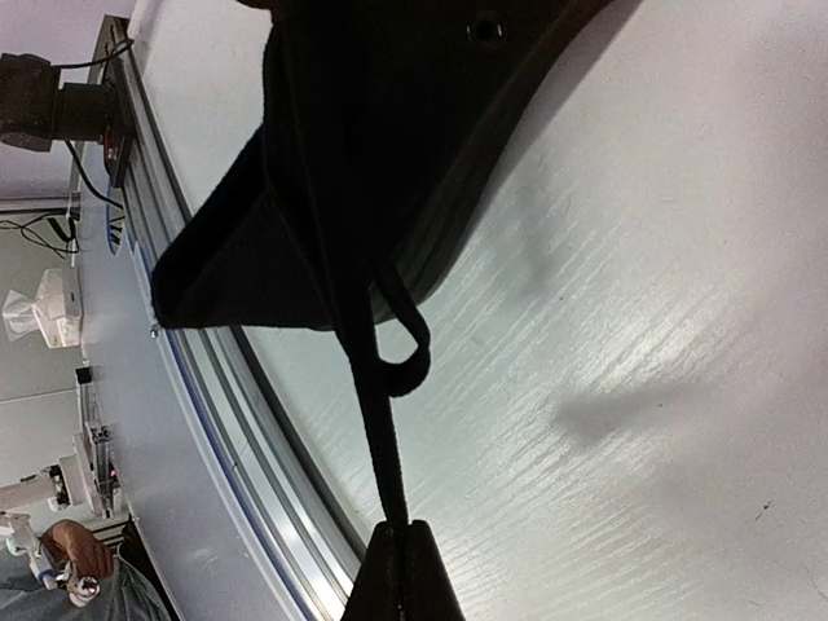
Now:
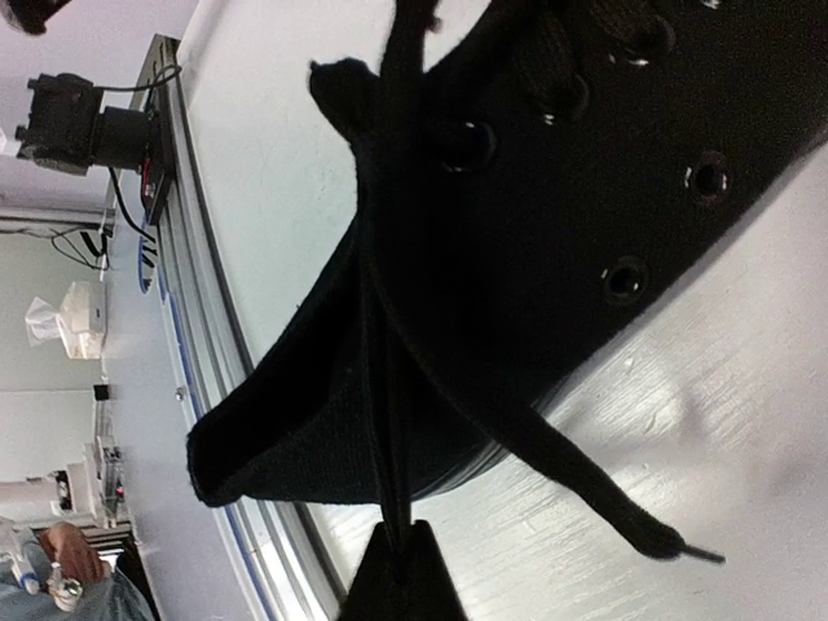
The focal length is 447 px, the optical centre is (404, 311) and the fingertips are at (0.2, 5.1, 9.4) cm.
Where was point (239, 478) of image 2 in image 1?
[196, 288]
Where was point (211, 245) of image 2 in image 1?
[174, 187]
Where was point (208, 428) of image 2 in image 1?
[168, 262]
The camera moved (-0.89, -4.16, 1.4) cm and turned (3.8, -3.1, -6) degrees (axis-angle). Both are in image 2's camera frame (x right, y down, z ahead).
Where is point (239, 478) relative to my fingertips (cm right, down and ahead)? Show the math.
In image 1: (196, 288)
Lens distortion: too large to triangulate
Estimated depth ≈ 9.0 cm
Right of the camera ≈ -3.6 cm
Down from the camera ≈ 3.7 cm
From the fingertips = (right, down, depth) − fingertips = (-3.6, 3.7, 9.0) − (0.2, 5.1, 9.4) = (-3.8, -1.4, -0.4) cm
Between the fingers? maybe
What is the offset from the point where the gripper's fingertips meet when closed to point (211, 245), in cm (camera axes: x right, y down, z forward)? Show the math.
In image 1: (174, 187)
Lens distortion: too large to triangulate
Estimated depth ≈ 29.3 cm
Right of the camera ≈ -13.6 cm
Down from the camera ≈ -4.7 cm
From the fingertips = (right, down, depth) − fingertips = (-13.6, -4.7, 29.3) − (0.2, 5.1, 9.4) = (-13.8, -9.8, 19.9) cm
Between the fingers? no
